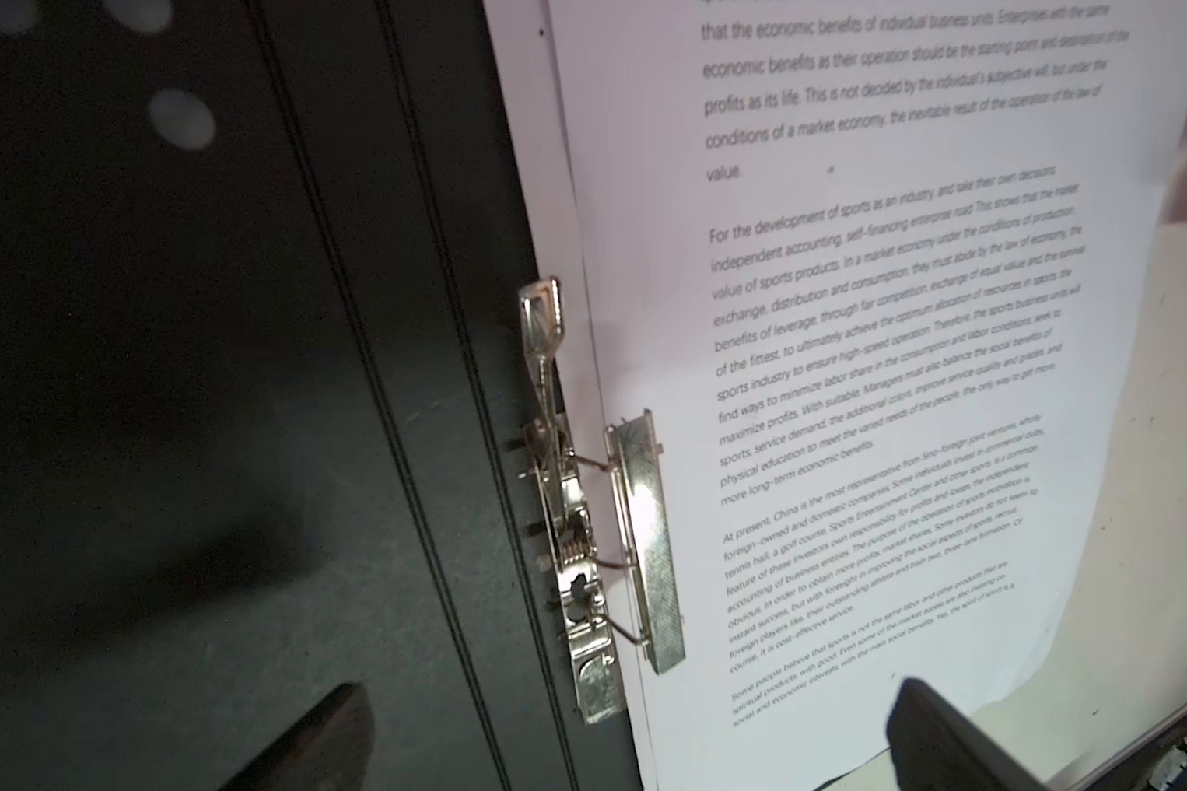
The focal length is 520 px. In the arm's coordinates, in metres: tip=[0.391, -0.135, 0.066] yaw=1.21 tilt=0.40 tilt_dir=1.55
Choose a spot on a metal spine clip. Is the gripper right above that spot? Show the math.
Metal spine clip: at (635, 450)
Spot straight below the gripper: (539, 557)
Gap right in the image ≈ 0.019 m
Gap up in the image ≈ 0.034 m
Image right, in the arm's axes = (cos(yaw), sin(yaw)) = (cos(1.21), sin(1.21)) = (0.353, 0.936)
Image up, in the arm's axes = (-sin(yaw), cos(yaw)) = (-0.936, 0.353)
Move = gap right × image right + gap up × image up = 0.019 × (0.353, 0.936) + 0.034 × (-0.936, 0.353) = (-0.025, 0.030) m
Goal = tip + move = (0.391, -0.135) + (-0.025, 0.030) = (0.366, -0.105) m
Distance to move = √((-0.025)² + 0.030²) = 0.039 m
Lined up (within 0.02 m)? 0.039 ≥ 0.02, so no
